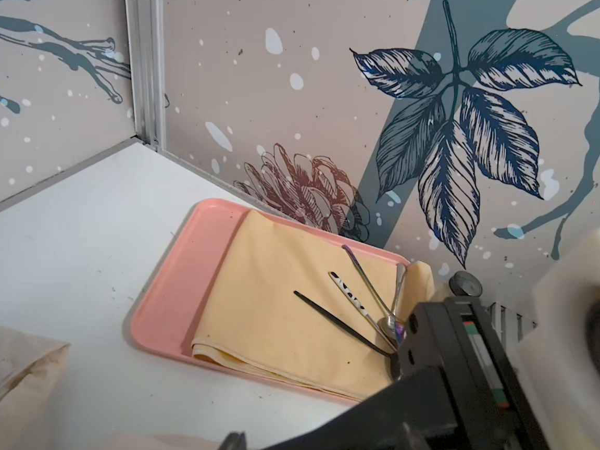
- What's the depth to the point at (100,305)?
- 43.4 centimetres
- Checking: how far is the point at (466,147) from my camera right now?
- 50.3 centimetres
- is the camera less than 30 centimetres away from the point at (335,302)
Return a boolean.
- false
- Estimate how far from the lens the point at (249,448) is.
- 35.9 centimetres
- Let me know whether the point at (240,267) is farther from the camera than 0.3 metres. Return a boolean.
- true
